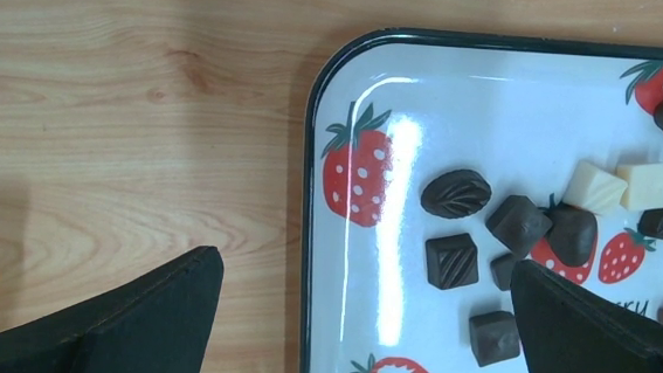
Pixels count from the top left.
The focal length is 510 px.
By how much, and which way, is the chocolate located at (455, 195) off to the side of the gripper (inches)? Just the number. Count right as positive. 1.8
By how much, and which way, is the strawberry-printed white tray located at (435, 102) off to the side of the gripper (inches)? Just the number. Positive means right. 1.3
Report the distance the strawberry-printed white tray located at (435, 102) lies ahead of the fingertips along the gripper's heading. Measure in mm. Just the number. 124
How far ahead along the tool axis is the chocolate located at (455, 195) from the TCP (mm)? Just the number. 90
